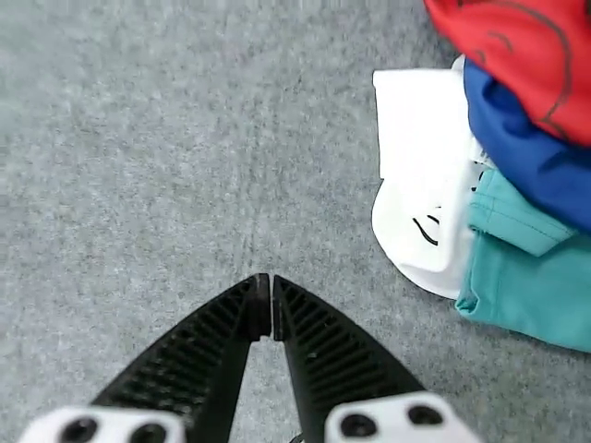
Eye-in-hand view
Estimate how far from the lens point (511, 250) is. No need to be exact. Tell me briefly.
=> From the viewpoint of this photo, point (511, 250) is 236 mm away.
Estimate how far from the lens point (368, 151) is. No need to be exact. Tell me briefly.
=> From the viewpoint of this photo, point (368, 151) is 270 mm away.
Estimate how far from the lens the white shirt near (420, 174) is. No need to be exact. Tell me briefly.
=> From the viewpoint of this photo, the white shirt near (420, 174) is 259 mm away.
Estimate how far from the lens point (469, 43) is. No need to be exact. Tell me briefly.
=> From the viewpoint of this photo, point (469, 43) is 231 mm away.
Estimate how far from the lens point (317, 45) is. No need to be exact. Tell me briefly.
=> From the viewpoint of this photo, point (317, 45) is 284 mm away.
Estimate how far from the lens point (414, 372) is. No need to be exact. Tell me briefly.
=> From the viewpoint of this photo, point (414, 372) is 249 mm away.
